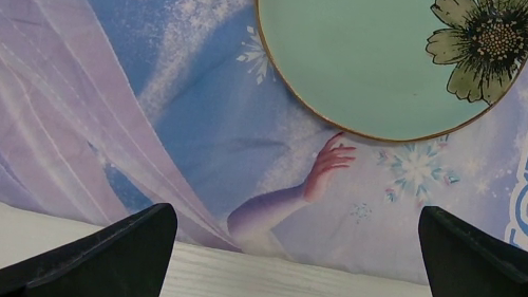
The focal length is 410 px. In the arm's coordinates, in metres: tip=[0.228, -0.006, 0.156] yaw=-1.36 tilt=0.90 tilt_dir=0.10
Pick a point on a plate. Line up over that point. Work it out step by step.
Plate: pixel (391, 12)
Spot straight below the gripper: (278, 190)
Offset right in the picture ≈ 0.078 m
Offset up in the picture ≈ 0.126 m
Picture right, in the arm's axes = (cos(yaw), sin(yaw)) = (cos(-1.36), sin(-1.36)) = (0.209, -0.978)
Picture up, in the arm's axes = (-sin(yaw), cos(yaw)) = (0.978, 0.209)
Move = offset right · picture right + offset up · picture up = 0.078 · (0.209, -0.978) + 0.126 · (0.978, 0.209) = (0.140, -0.050) m
Goal = tip + move = (0.228, -0.006) + (0.140, -0.050) = (0.368, -0.056) m
Distance to move = √(0.140² + (-0.050)²) = 0.149 m
Lined up before moving (within 0.02 m)? 0.149 ≥ 0.02, so no
